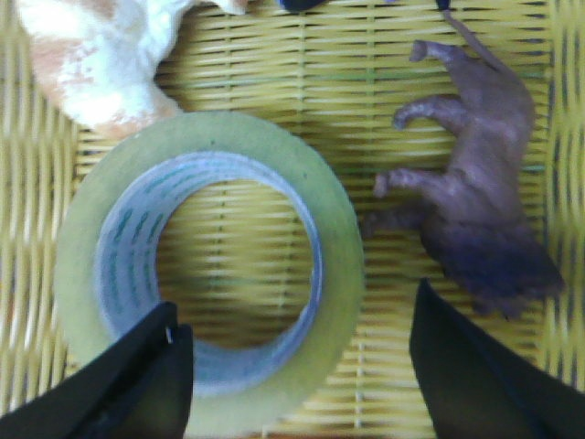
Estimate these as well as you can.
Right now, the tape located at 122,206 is nine centimetres from the gripper tips.
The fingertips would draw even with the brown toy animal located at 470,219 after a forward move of six centimetres.
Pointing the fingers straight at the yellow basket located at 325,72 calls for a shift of one centimetre right and six centimetres up.
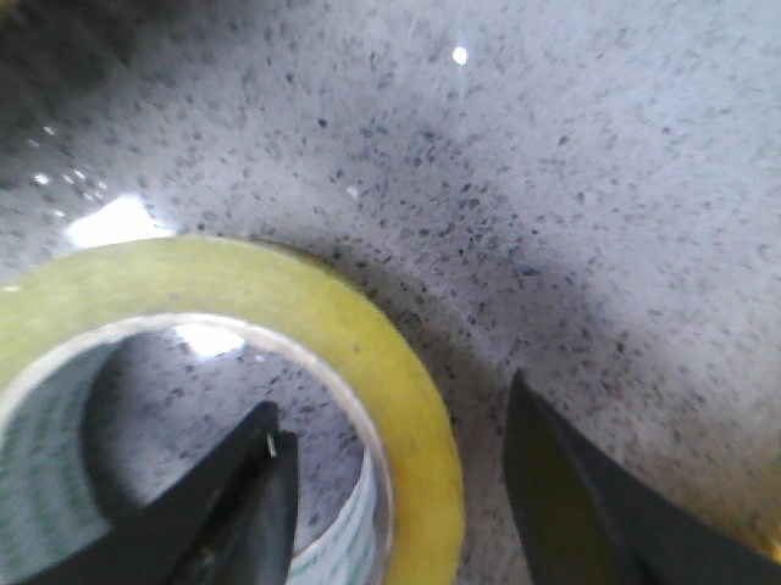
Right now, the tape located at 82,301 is seven centimetres from the gripper tips.
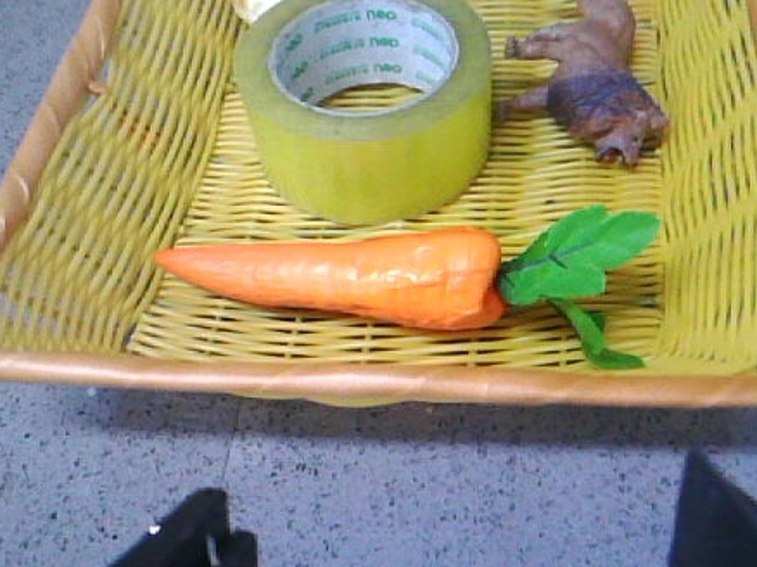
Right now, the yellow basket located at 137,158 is thirty centimetres from the gripper tips.
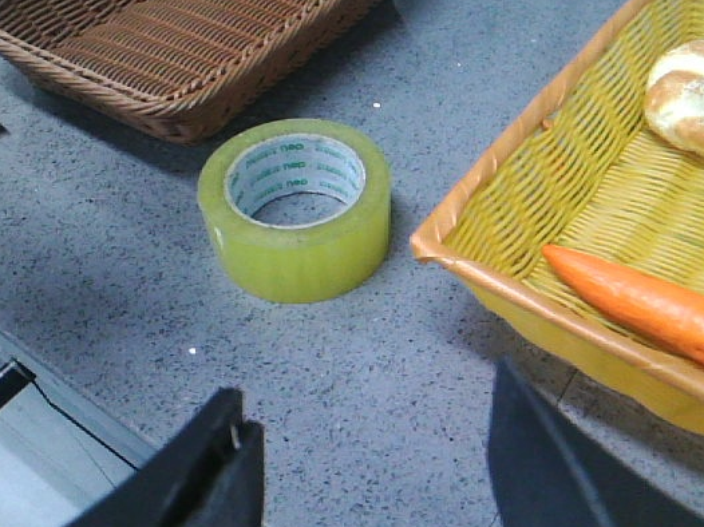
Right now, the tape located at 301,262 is twenty-four centimetres from the gripper tips.
